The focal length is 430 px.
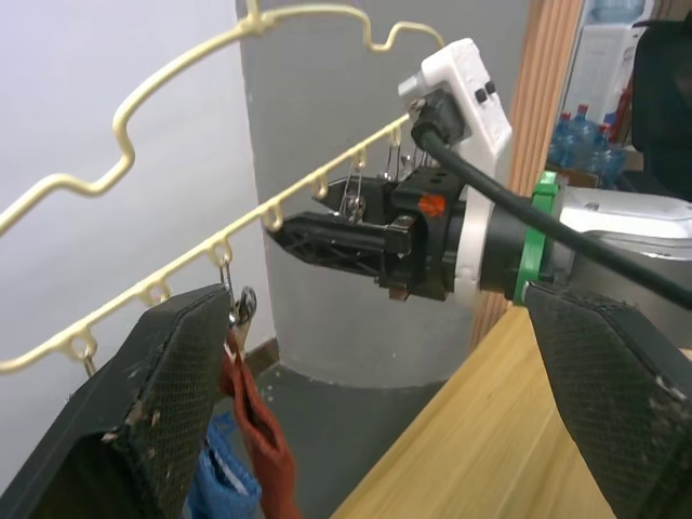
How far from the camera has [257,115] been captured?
38.12 inches

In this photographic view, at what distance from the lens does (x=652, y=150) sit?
991 mm

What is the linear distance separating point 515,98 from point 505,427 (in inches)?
13.11

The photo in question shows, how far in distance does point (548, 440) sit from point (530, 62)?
36.2 cm

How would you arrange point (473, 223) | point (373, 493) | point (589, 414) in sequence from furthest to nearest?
point (373, 493), point (473, 223), point (589, 414)

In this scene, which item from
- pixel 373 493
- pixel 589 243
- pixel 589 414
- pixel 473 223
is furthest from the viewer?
pixel 373 493

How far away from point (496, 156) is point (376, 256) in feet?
0.225

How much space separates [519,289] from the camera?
7.06 inches

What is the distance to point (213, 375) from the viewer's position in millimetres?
88

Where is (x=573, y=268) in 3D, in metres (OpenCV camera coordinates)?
(0.093, 0.004, 0.174)

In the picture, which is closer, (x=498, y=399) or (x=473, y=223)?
(x=473, y=223)

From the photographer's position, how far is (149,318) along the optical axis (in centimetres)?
7.7

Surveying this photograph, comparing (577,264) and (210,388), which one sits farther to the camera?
(577,264)

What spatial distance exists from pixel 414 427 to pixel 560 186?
277mm

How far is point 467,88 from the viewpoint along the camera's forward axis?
167mm

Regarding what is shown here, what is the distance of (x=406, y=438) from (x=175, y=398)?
1.160 feet

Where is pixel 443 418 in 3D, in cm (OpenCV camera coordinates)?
(9.2, 15.2, 40.1)

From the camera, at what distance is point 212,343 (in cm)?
8.7

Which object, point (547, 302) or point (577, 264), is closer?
point (547, 302)

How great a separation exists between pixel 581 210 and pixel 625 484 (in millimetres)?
135

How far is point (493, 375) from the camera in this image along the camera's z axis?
44.8 cm

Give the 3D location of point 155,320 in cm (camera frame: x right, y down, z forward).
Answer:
(-3.4, 1.1, 7.6)

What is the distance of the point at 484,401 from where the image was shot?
0.418 metres
